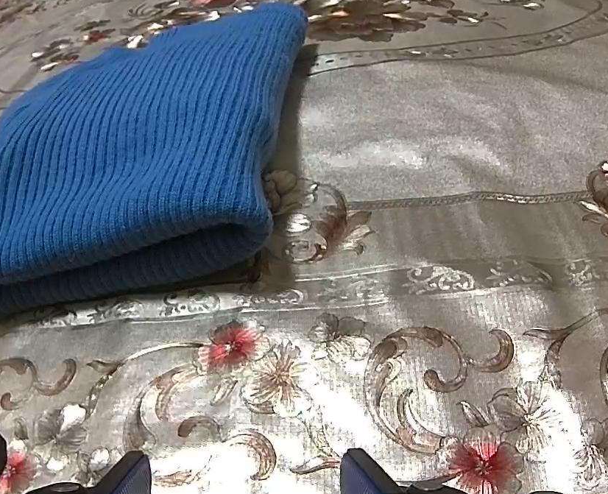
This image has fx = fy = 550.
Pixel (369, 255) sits 24.1 centimetres from the camera.
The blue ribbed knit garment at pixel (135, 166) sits 24.3 centimetres from the camera.
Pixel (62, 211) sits 23.3 centimetres from the camera.
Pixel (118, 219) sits 22.1 centimetres from the camera.
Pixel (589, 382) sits 18.1 centimetres from the camera.
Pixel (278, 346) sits 21.1 centimetres from the camera.
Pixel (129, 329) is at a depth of 22.9 centimetres.
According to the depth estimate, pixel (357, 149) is 30.1 centimetres from the camera.
